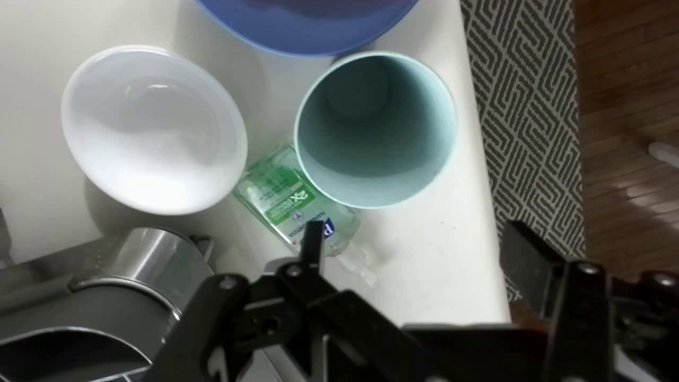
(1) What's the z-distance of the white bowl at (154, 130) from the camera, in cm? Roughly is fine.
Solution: 33 cm
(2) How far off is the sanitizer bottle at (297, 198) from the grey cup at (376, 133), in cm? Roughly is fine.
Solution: 9 cm
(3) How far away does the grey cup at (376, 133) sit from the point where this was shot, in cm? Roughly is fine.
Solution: 31 cm
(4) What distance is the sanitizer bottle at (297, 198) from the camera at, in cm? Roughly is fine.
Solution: 33 cm
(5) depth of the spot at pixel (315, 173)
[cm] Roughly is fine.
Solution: 22 cm
